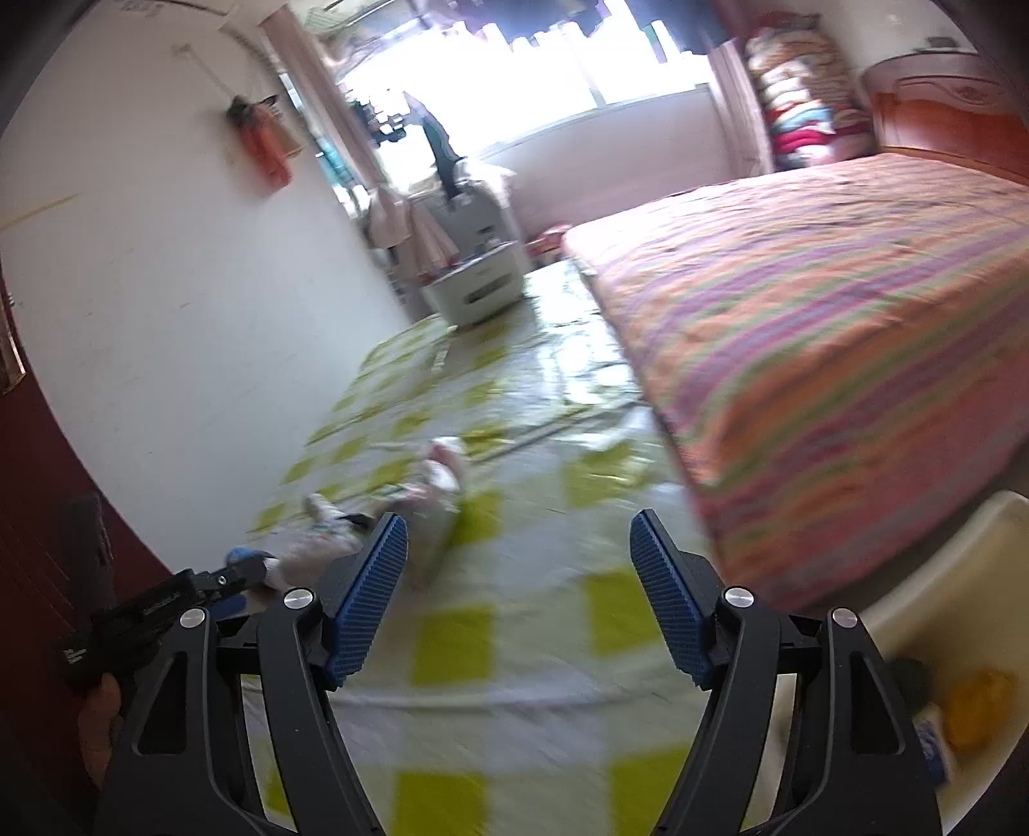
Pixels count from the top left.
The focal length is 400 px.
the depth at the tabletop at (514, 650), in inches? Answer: 7.6 in.
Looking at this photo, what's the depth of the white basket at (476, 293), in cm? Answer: 73.1 cm.
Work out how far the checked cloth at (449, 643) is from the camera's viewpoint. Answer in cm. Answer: 21.3 cm.
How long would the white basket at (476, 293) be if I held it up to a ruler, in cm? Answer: 18.7 cm.
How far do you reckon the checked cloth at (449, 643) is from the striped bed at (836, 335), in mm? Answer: 396 mm.
